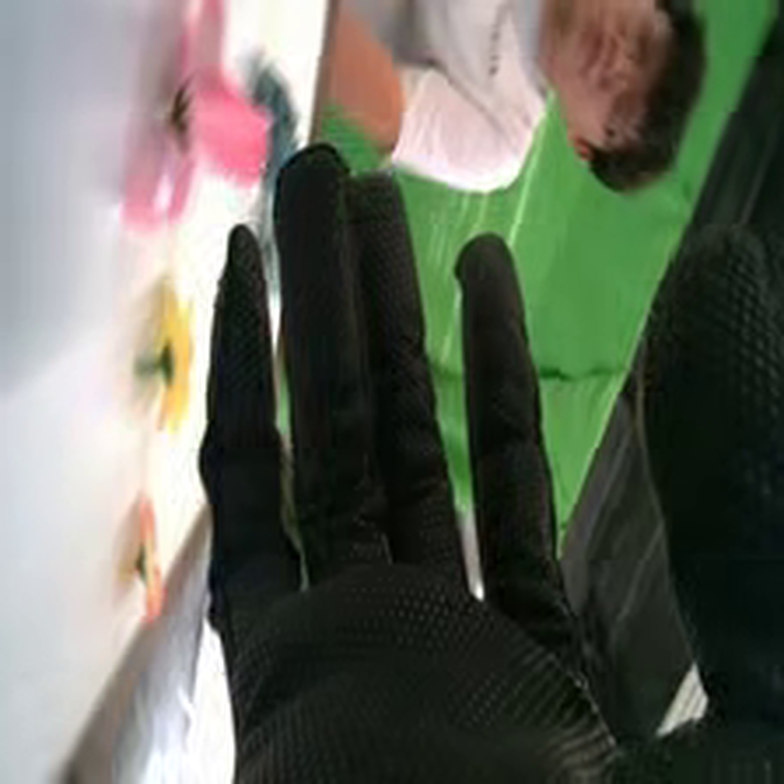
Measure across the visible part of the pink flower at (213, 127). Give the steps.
True size ~ 4.2 cm
Opposite edges: (167, 108), (264, 148)
Size in the image = sqrt((264 - 167)**2 + (148 - 108)**2) = 105 px
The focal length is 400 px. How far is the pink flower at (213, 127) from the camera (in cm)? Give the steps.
Distance = focal length * true size / size in the image = 400 * 4.2 / 105 = 16.0 cm
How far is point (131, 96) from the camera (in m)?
0.14
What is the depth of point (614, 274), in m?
1.28
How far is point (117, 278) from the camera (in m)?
0.16
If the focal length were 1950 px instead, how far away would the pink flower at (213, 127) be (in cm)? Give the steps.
Distance = focal length * true size / size in the image = 1950 * 4.2 / 105 = 78.0 cm
